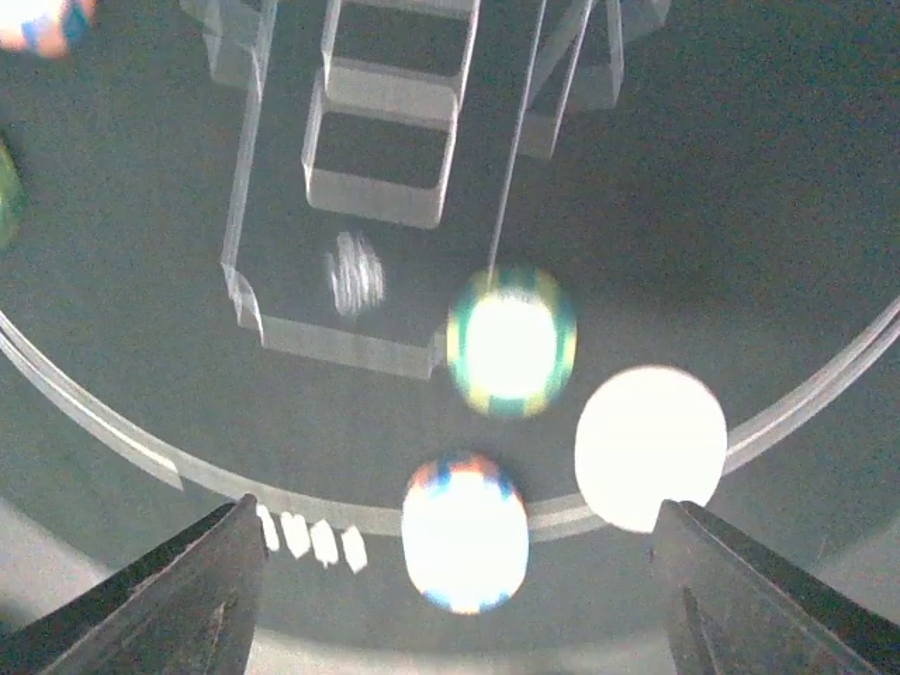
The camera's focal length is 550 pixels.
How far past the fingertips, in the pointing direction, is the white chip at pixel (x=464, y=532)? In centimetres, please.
6 cm
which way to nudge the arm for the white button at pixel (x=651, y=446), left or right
right
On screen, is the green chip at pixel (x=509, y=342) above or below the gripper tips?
above
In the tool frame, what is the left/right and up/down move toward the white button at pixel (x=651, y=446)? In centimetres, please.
6 cm right, 4 cm down
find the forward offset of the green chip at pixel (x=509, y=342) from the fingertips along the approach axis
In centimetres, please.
8 cm
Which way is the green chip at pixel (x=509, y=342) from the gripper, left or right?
right
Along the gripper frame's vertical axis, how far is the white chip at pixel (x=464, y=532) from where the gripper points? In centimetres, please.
6 cm down
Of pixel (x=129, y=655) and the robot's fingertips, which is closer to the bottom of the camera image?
pixel (x=129, y=655)
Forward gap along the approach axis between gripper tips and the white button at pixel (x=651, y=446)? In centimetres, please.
8 cm
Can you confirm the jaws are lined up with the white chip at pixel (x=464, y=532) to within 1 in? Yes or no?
no
